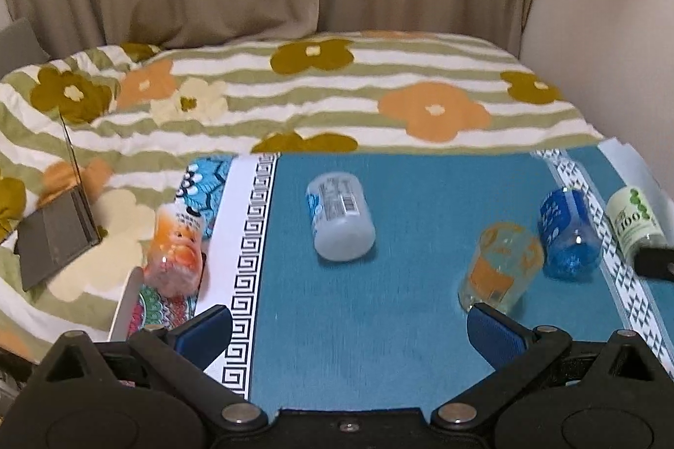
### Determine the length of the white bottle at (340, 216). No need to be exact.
Approximately 9 centimeters.

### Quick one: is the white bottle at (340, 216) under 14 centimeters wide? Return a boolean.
True

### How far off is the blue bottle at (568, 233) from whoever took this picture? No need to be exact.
Approximately 33 centimeters.

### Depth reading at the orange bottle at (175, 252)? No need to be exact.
Approximately 31 centimeters.

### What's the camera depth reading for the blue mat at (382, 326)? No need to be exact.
Approximately 33 centimeters.

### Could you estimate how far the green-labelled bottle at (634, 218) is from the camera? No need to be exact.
Approximately 34 centimeters.

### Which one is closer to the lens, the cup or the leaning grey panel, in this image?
The cup.

